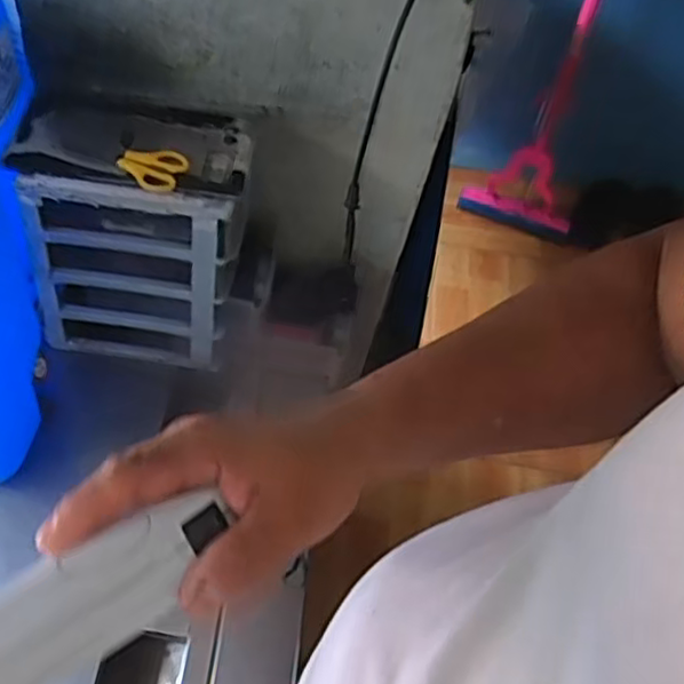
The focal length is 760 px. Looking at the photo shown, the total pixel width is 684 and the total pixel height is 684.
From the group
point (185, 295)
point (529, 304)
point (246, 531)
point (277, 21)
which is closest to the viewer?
point (246, 531)

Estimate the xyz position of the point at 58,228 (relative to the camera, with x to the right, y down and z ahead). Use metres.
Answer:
(-0.293, -0.116, 0.746)

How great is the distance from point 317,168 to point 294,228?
83mm

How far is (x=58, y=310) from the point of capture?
2.803ft

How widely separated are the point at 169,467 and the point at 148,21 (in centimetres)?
58.2

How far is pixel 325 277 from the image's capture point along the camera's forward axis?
3.147 feet

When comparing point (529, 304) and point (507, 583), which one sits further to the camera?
point (529, 304)

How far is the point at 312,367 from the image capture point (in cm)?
91.9

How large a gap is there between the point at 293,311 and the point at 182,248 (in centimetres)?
22.1

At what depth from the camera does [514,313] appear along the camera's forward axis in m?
0.43

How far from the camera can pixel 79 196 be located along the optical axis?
2.337ft

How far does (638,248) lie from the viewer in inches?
17.04

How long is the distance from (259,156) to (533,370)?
541 mm

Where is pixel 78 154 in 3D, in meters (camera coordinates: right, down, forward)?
(-0.267, -0.187, 0.733)

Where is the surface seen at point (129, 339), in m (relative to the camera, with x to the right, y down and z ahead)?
(-0.261, -0.004, 0.891)

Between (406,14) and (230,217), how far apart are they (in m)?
0.25

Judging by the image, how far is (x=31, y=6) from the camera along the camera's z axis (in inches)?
28.80

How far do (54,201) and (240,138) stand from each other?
0.20 meters

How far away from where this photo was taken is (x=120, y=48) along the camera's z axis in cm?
76.1

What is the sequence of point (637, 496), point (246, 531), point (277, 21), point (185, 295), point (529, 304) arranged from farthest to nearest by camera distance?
point (185, 295) > point (277, 21) > point (529, 304) > point (246, 531) > point (637, 496)

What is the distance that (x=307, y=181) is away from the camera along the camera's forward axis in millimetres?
884

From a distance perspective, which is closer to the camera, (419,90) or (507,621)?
(507,621)

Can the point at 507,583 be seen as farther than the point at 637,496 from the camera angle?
Yes
